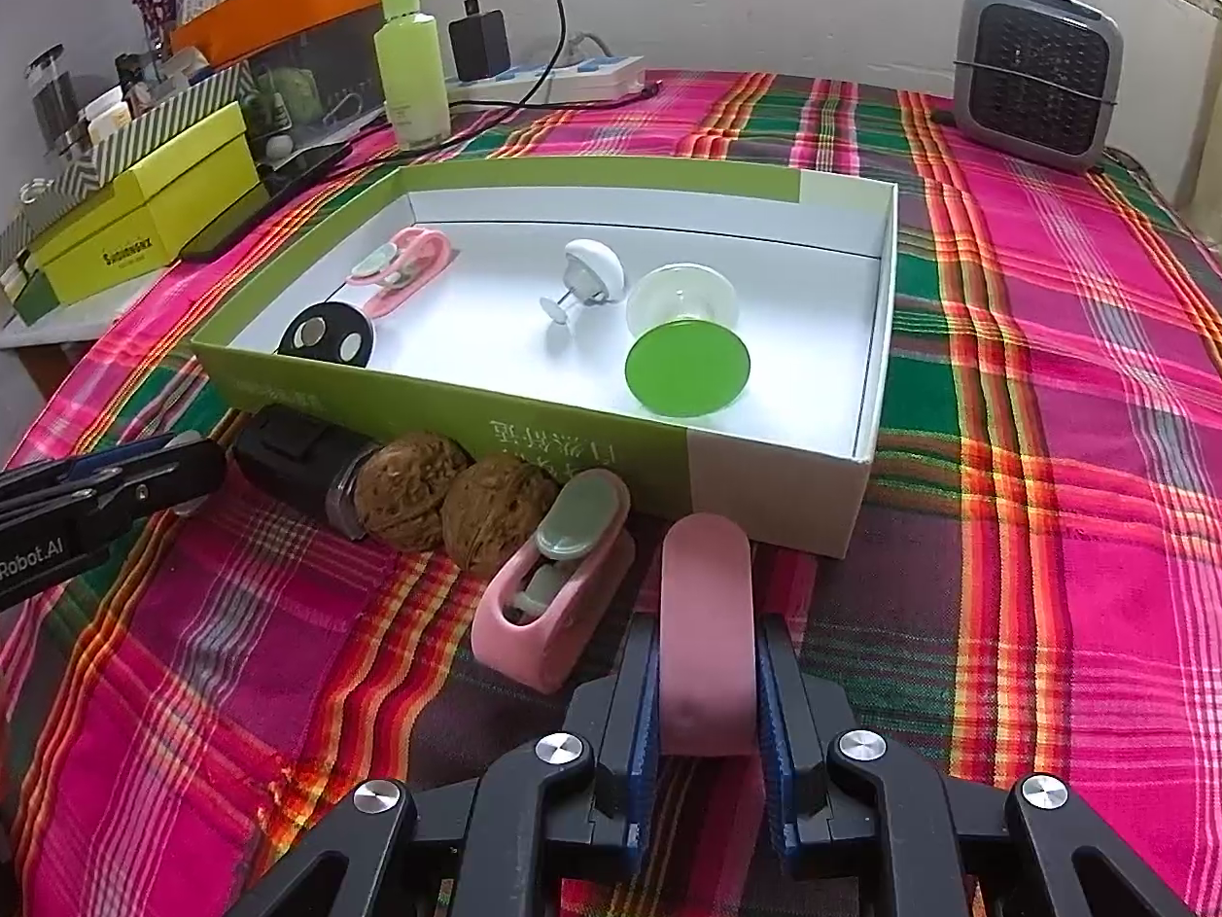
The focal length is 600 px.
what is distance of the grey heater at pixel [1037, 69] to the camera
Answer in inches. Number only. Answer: 11.2
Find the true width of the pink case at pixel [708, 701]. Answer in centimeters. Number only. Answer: 1.7
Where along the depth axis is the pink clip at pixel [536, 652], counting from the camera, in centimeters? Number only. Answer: 11.0
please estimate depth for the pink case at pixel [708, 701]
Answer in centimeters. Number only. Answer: 10.1
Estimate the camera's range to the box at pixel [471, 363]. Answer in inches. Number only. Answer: 7.6
